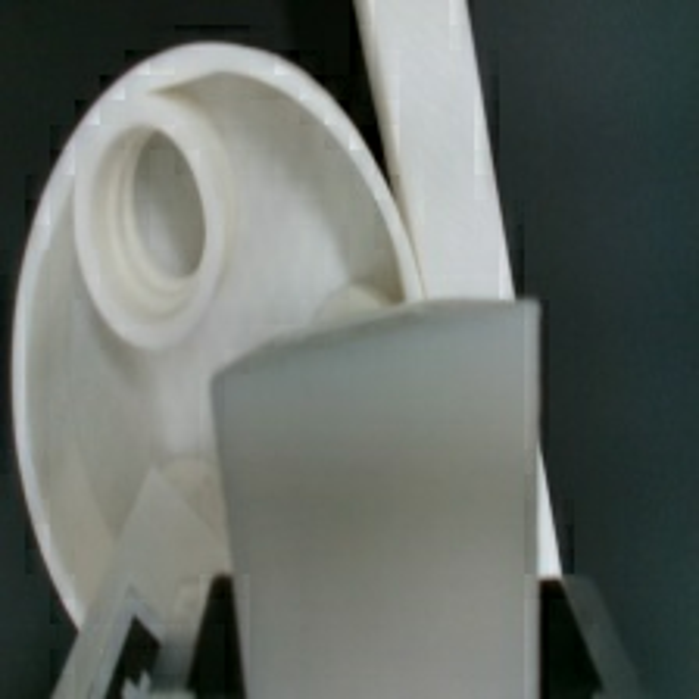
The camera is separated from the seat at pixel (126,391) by 14 cm.
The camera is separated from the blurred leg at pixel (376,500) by 7 cm.
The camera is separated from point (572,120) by 15 cm.
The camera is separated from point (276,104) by 13 cm.
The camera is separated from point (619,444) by 17 cm.
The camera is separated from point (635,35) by 14 cm.
